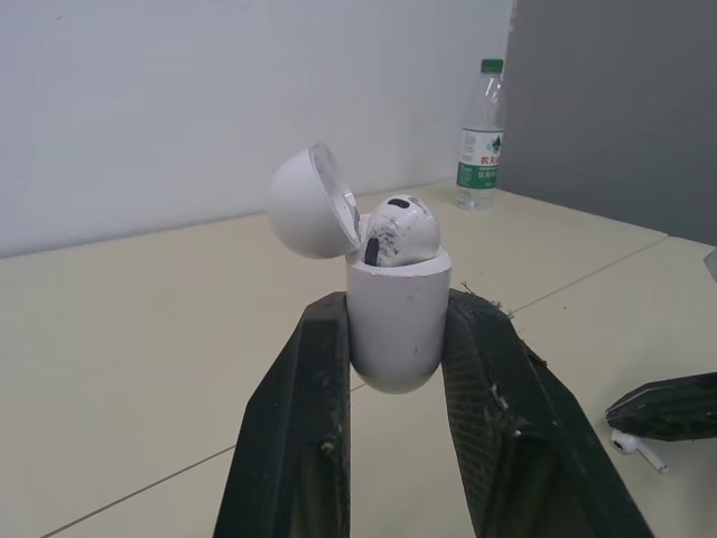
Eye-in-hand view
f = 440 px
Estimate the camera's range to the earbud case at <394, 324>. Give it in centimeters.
It's roughly 8.0cm from the lens.

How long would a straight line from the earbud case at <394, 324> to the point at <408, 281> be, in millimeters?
Straight line: 9mm.

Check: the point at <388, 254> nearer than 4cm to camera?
no

